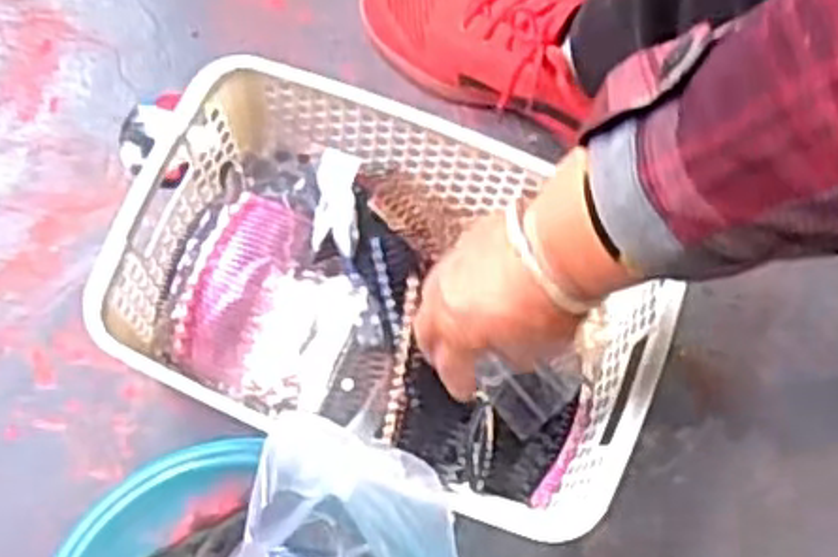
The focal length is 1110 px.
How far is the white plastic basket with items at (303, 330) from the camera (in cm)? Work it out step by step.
Opposite edges: (128, 183), (651, 396)
Real size: about 32.7 cm
Apparent size = sqrt((651 - 128)^2 + (396 - 183)^2) = 565 px
Depth = focal length * real size / apparent size = 1110 * 32.7 / 565 = 64.2 cm
